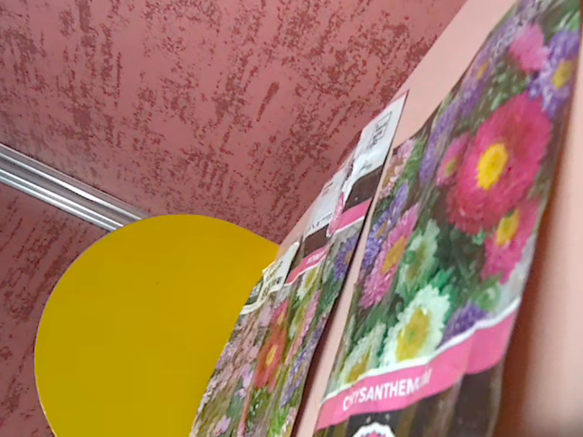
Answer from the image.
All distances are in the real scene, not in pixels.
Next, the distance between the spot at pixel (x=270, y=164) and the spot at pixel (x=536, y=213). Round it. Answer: 55cm.
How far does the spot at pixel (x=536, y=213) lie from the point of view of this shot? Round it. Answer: 11cm.
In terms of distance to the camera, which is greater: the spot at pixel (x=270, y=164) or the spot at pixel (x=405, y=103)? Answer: The spot at pixel (x=270, y=164).
